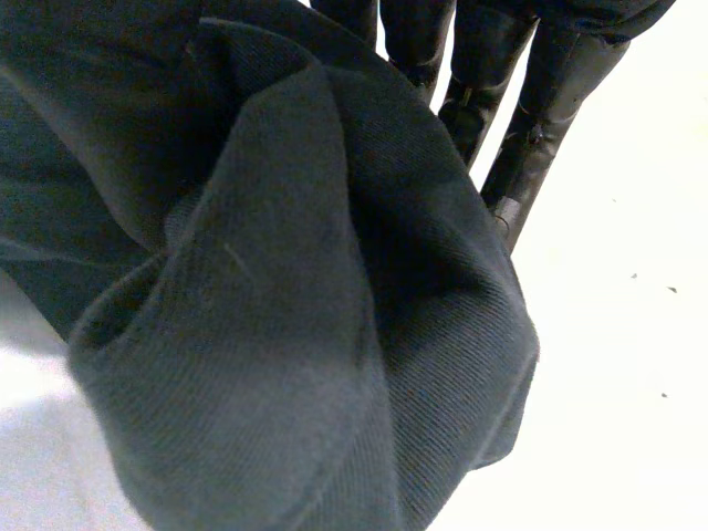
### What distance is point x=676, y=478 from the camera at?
The z-distance from the camera to point x=676, y=478 is 46.3 cm.

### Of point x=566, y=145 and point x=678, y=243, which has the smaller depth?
When point x=566, y=145 and point x=678, y=243 are compared by distance to the camera, the closer is point x=678, y=243.

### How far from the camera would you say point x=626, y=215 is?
Point x=626, y=215 lies at roughly 51.2 cm from the camera.

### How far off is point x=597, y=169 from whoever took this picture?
The distance from the camera to point x=597, y=169 is 53.4 cm.

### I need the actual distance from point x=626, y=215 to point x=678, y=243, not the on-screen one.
The vector from point x=626, y=215 to point x=678, y=243 has a length of 6.1 cm.

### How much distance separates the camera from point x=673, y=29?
The range from the camera to point x=673, y=29 is 50.7 cm.

